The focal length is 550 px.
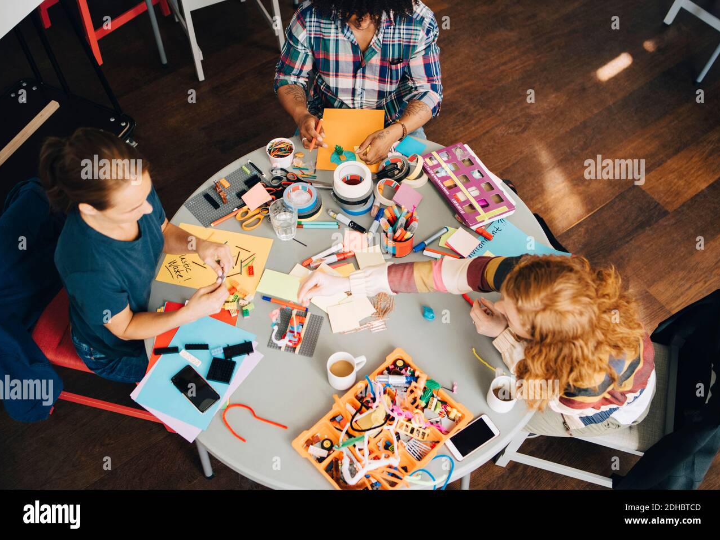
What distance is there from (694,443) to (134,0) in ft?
11.8

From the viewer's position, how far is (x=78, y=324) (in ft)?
5.30

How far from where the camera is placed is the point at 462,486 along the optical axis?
1.89 meters

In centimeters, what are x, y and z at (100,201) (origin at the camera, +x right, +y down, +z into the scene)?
(-61, -16, 132)

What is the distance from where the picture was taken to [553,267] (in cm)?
130

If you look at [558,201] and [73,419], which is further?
[558,201]

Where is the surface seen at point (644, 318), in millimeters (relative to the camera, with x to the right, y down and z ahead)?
(1267, 217, 2462)

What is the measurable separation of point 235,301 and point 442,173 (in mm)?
762

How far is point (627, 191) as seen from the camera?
2.83 m

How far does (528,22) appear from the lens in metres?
3.44

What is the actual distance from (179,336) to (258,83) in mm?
2038

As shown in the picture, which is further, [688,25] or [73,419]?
[688,25]

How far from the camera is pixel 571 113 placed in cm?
308

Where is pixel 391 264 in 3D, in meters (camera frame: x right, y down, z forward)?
(0.09, -0.02, 1.56)

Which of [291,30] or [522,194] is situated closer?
[291,30]

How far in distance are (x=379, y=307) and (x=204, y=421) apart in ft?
1.79

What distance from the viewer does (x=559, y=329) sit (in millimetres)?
1269

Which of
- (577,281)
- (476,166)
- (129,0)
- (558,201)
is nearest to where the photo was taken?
(577,281)

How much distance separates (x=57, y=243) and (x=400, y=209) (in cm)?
98

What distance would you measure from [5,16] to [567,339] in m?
1.93

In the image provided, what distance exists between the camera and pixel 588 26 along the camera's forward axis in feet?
11.3

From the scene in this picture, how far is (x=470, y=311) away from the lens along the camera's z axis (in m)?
1.52

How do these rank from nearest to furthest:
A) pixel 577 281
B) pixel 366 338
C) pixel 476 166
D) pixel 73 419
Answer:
pixel 577 281 → pixel 366 338 → pixel 476 166 → pixel 73 419
